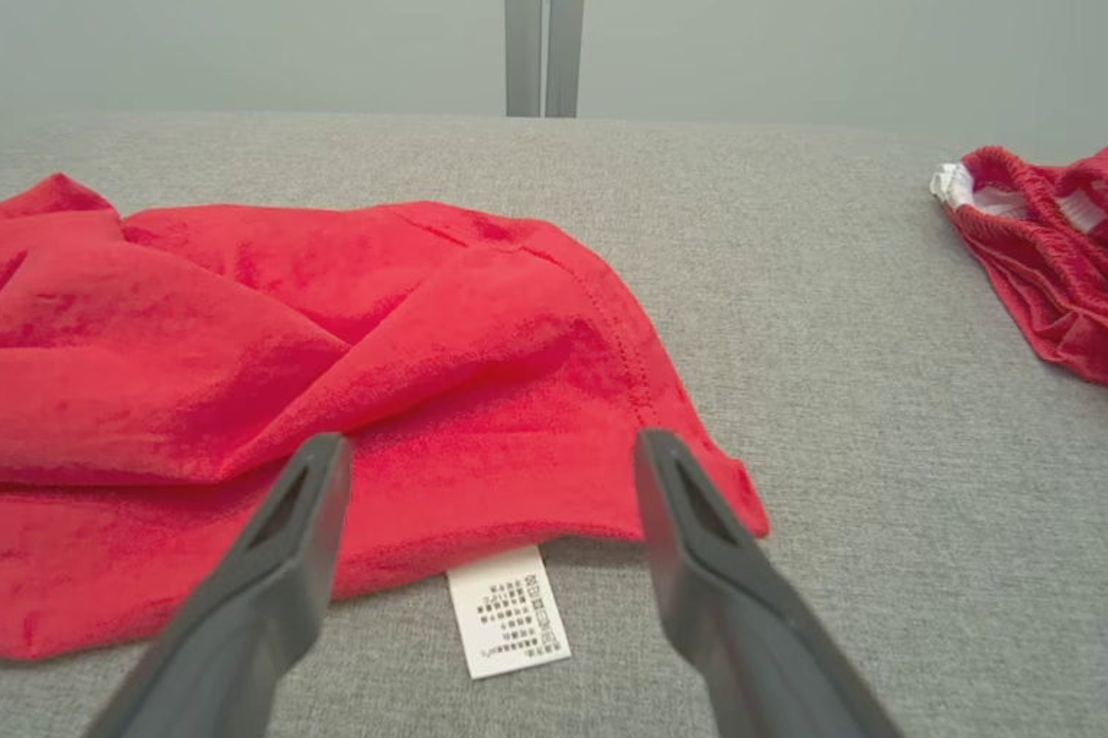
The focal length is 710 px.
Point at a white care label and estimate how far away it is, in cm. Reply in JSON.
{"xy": [506, 613], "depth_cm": 18.5}
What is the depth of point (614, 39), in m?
0.698
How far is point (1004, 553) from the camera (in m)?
0.192
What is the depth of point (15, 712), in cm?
17.7
